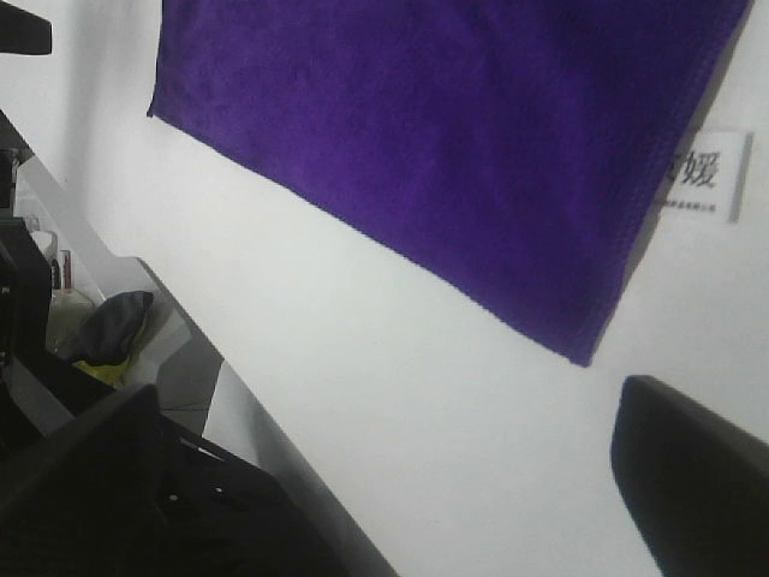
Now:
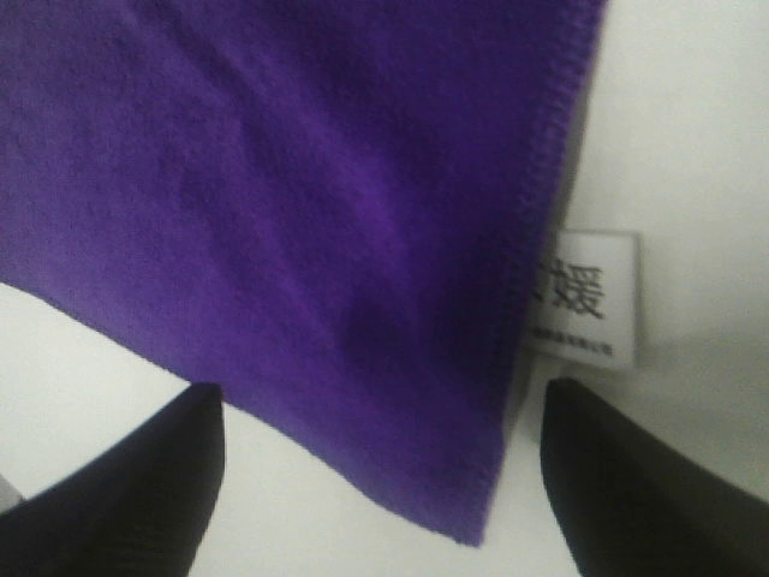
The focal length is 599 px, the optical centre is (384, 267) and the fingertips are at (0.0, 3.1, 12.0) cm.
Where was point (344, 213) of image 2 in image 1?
[544, 119]
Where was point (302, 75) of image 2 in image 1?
[541, 24]
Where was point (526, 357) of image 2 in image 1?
[654, 221]
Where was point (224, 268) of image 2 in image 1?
[441, 161]
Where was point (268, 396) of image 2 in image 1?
[449, 255]
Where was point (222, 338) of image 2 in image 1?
[425, 214]
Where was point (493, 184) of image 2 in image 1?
[658, 95]
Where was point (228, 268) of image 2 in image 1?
[444, 161]
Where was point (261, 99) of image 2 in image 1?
[504, 41]
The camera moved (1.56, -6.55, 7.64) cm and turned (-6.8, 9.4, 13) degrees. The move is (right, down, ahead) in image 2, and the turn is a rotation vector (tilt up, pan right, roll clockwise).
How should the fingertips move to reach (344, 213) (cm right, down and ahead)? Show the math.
Match in image 1: (544, 119)
Lens distortion: small
Corrected for the turn = (544, 119) rotated by (6.8, -9.4, -13) degrees = (402, 24)
Parallax in y = 24 - 213 = -189 px
Pixels from centre = 24 - 267 = -243 px
Depth = (focal length * move down - pixels from centre * move ahead) / parallax = (599 * (-6.55) - (-243) * 7.64) / (-189) = (-3923.45 - (-1856.52)) / (-189) = -2066.93 / (-189) = 10.9 cm
Right of the camera = (x - centre x) * depth / focal length = (344 - 384) * 10.9 / 599 = -0.7 cm
Down from the camera = (y - centre y) * depth / focal length = (213 - 267) * 10.9 / 599 = -1.0 cm
From the fingertips = (right, down, depth) - fingertips = (-0.7, -1.0, 10.9) - (0.0, 3.1, 12.0) = (-0.7, -4.1, -1.1) cm
Would the fingertips close on that exact spot? no
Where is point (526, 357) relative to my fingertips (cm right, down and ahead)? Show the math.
Match in image 1: (654, 221)
Lens distortion: small
Corrected for the turn = (654, 221) rotated by (6.8, -9.4, -13) degrees = (524, 106)
Parallax in y = 106 - 357 = -251 px
Pixels from centre = 106 - 267 = -161 px
Depth = (focal length * move down - pixels from centre * move ahead) / parallax = (599 * (-6.55) - (-161) * 7.64) / (-251) = (-3923.45 - (-1230.04)) / (-251) = -2693.41 / (-251) = 10.7 cm
Right of the camera = (x - centre x) * depth / focal length = (526 - 384) * 10.7 / 599 = 2.5 cm
Down from the camera = (y - centre y) * depth / focal length = (357 - 267) * 10.7 / 599 = 1.6 cm
From the fingertips = (right, down, depth) - fingertips = (2.5, 1.6, 10.7) - (0.0, 3.1, 12.0) = (2.5, -1.5, -1.3) cm
Would the fingertips close on that exact spot? no
